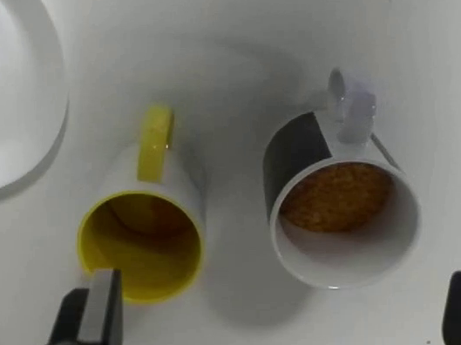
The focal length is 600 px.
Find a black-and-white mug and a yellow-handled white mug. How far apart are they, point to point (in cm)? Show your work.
Black-and-white mug: pixel (336, 259), depth ≈ 39.2 cm
Yellow-handled white mug: pixel (139, 237), depth ≈ 45.5 cm
Offset across the image ≈ 13.2 cm
Depth offset = 45.5 - 39.2 = 6.3 cm
Distance = √(offset across the image² + depth offset²) = √(13.2² + 6.3²) = 14.6 cm
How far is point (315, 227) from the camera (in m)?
0.419
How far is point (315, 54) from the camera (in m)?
0.400
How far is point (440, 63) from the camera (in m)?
0.396
